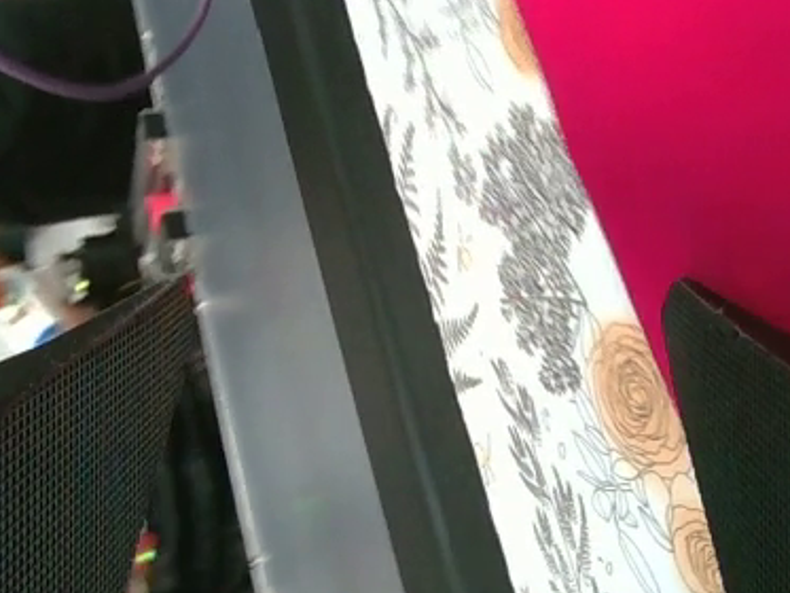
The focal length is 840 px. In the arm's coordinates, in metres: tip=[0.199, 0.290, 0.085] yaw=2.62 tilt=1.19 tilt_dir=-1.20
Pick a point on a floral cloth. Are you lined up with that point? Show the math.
Floral cloth: at (566, 403)
Where the gripper would land, going straight down: (714, 240)
Gap right in the picture ≈ -0.053 m
Gap up in the picture ≈ -0.066 m
Picture right, in the arm's axes = (cos(yaw), sin(yaw)) = (cos(2.62), sin(2.62)) = (-0.867, 0.498)
Picture up, in the arm's axes = (-sin(yaw), cos(yaw)) = (-0.498, -0.867)
Move = gap right · picture right + gap up · picture up = -0.053 · (-0.867, 0.498) + (-0.066) · (-0.498, -0.867) = (0.079, 0.031) m
New position = tip + move = (0.199, 0.290) + (0.079, 0.031) = (0.278, 0.321) m
Length of the move = √(0.079² + 0.031²) = 0.085 m
Lined up (within 0.02 m)? 0.085 ≥ 0.02, so no
